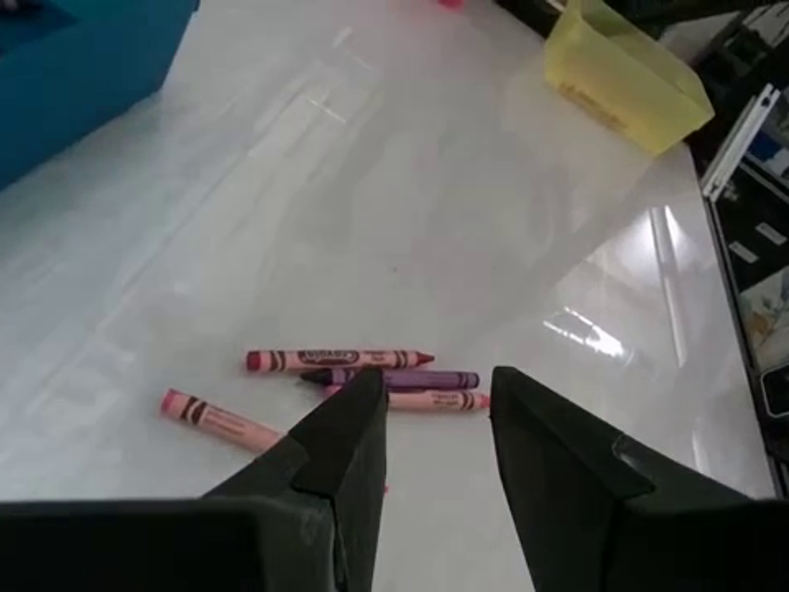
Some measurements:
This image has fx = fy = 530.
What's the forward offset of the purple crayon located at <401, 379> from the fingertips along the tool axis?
0.124 m

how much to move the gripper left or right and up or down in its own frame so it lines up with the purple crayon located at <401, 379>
left by 0.005 m, down by 0.062 m

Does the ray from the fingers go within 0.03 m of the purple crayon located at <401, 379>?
no

